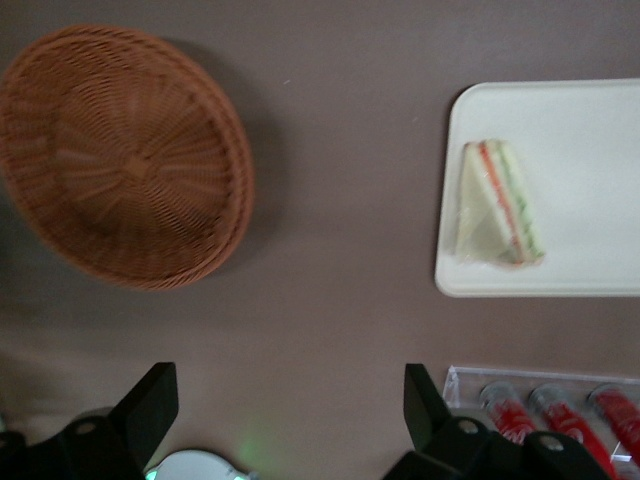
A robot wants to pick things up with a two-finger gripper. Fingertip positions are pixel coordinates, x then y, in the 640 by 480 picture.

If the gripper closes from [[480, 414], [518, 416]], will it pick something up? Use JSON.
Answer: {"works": false, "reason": "slips"}

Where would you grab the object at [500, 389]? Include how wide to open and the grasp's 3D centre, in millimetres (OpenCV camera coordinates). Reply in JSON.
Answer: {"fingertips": [[483, 425], [534, 401]], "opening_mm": 79, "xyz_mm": [264, 239, 548]}

